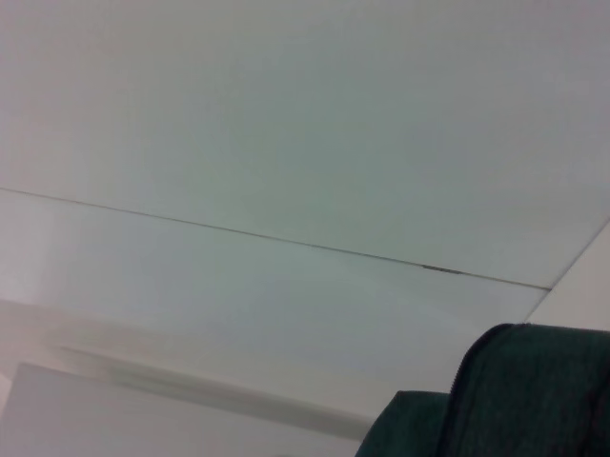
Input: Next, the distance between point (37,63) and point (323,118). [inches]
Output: 9.3
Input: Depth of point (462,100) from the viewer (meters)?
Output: 0.426
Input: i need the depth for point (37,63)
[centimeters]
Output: 47.5
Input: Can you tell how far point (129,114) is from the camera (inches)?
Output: 19.8
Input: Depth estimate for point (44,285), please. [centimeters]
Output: 80.8
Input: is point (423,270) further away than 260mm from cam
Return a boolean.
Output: true
